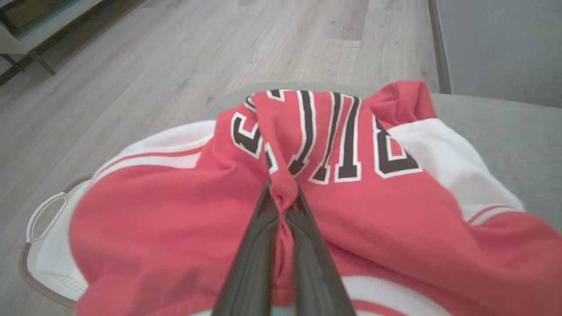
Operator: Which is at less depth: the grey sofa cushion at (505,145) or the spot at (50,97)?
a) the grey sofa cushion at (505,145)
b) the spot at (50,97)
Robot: a
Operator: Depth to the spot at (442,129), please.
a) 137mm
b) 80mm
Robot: a
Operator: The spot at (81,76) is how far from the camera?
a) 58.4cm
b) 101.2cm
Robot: b
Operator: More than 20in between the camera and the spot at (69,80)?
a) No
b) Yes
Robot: b
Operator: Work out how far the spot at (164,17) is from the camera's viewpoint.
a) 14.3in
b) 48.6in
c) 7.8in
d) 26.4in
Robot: b
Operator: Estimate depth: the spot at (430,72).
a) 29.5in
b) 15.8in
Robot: a
